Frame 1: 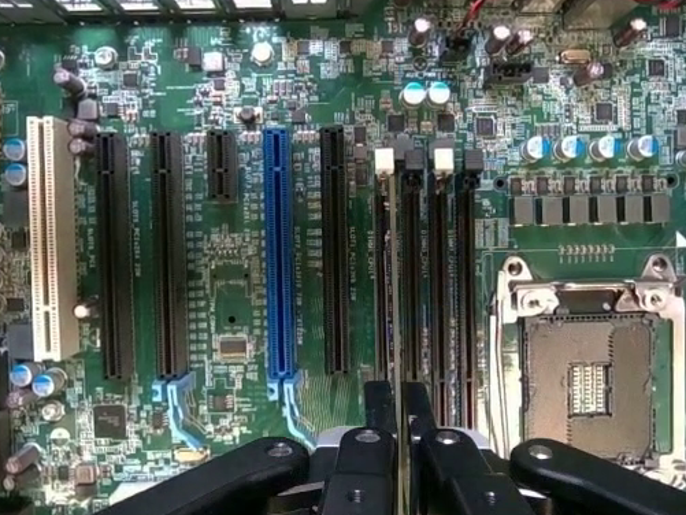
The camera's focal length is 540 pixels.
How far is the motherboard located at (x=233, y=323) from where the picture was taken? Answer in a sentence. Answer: The camera is 20.6cm from the motherboard located at (x=233, y=323).
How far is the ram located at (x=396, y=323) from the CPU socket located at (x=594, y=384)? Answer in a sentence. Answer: I get 8.2cm.
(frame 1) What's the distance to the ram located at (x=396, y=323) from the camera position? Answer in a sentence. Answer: Its depth is about 19.3cm.
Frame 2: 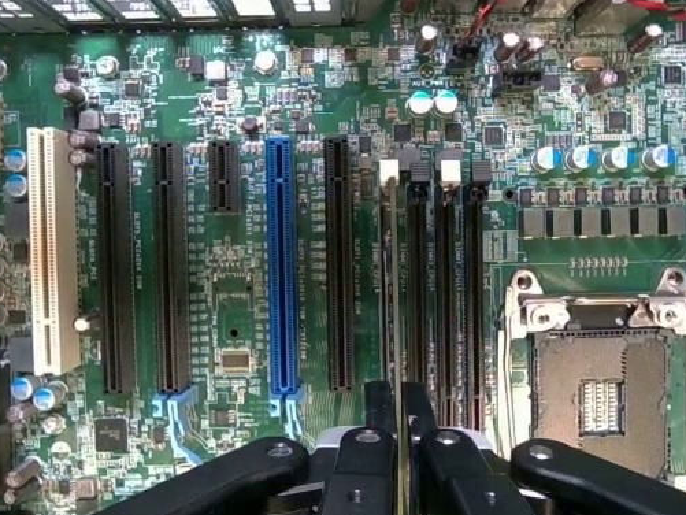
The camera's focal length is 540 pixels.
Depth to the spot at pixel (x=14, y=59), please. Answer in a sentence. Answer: Its depth is about 19.9cm.
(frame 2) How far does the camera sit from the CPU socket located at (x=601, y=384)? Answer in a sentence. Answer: It's 19.7cm away.
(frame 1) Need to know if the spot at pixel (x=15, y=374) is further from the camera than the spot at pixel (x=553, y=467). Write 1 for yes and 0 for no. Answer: 1
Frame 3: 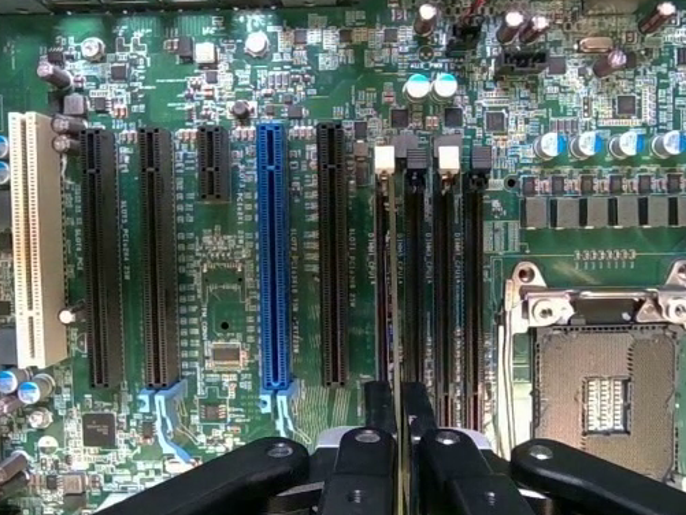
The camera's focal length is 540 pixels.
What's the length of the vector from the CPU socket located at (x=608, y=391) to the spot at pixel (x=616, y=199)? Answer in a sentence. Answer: The distance is about 6.8cm.
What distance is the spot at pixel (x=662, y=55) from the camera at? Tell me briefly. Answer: Around 18.4cm.
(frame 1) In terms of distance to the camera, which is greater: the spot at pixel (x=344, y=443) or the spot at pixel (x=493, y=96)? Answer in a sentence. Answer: The spot at pixel (x=493, y=96) is the farther one.
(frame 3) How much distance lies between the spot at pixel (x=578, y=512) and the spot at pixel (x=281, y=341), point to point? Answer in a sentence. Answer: My estimate is 11.3cm.
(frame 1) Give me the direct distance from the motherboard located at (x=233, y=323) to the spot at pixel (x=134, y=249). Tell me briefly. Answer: roughly 4.6cm
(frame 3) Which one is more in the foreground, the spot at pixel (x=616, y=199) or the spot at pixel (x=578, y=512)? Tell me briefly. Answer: Looks like the spot at pixel (x=578, y=512).
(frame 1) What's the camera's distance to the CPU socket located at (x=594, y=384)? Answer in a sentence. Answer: Its depth is about 20.5cm.
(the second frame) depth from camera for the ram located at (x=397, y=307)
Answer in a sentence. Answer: It's roughly 19.4cm from the lens.
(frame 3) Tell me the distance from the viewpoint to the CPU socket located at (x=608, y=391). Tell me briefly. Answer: 18.9cm.
